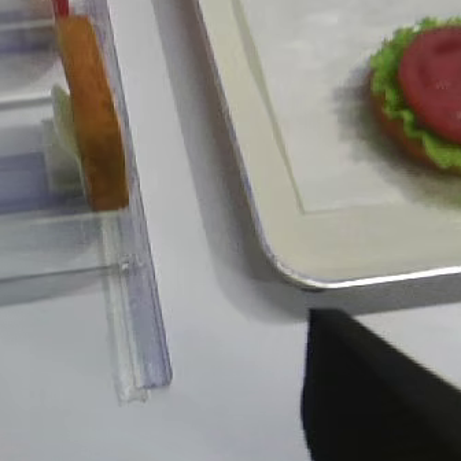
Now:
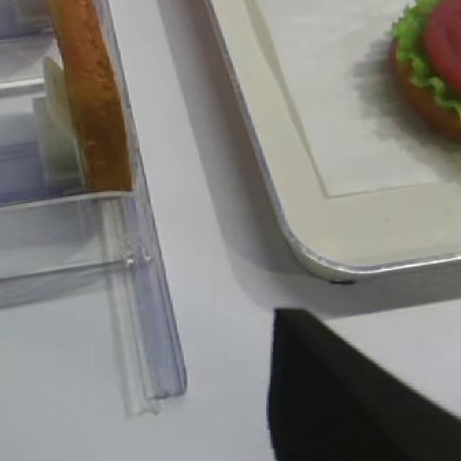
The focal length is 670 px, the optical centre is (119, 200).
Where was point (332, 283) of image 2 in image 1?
[304, 290]
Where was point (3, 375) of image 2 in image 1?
[10, 365]
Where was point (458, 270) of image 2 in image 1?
[414, 284]
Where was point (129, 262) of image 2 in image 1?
[124, 267]
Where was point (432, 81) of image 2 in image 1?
[403, 113]
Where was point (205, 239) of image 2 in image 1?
[192, 248]
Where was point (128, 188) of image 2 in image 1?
[125, 206]
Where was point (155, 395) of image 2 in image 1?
[144, 385]
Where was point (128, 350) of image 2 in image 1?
[121, 347]
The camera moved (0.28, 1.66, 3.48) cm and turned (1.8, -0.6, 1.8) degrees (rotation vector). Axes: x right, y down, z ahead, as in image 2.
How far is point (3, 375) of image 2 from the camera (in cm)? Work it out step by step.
In image 1: (10, 365)
Lens distortion: small
Without the rotation = (10, 365) rotated by (-1.8, 0.6, -1.8) degrees = (22, 390)
Disparity in x = 22 − 3 = 19 px
Pixels from centre = 22 − 119 = -97 px
Depth = (focal length × move right − pixels from centre × move ahead) ÷ disparity = (670 × 0.28 − (-97) × 3.48) ÷ 19 = (187.6 − (-337.56)) ÷ 19 = 525.16 ÷ 19 = 27.6 cm
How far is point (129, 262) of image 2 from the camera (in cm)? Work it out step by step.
In image 1: (124, 267)
Lens distortion: small
Without the rotation = (124, 267) rotated by (-1.8, 0.6, -1.8) degrees = (133, 288)
Disparity in y = 288 − 262 = 26 px
Pixels from centre = 288 − 200 = 88 px
Depth = (focal length × move down − pixels from centre × move ahead) ÷ disparity = (670 × 1.66 − 88 × 3.48) ÷ 26 = (1112.2 − 306.24) ÷ 26 = 805.96 ÷ 26 = 31.0 cm
